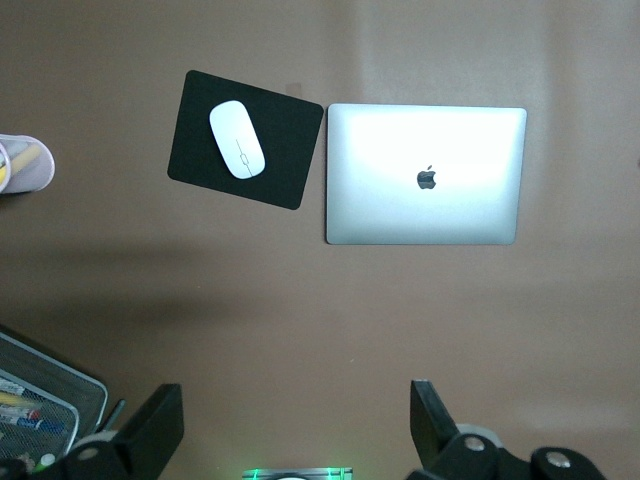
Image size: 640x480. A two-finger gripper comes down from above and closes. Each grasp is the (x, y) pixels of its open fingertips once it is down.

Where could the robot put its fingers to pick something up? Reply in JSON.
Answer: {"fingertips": [[214, 149], [262, 131]]}

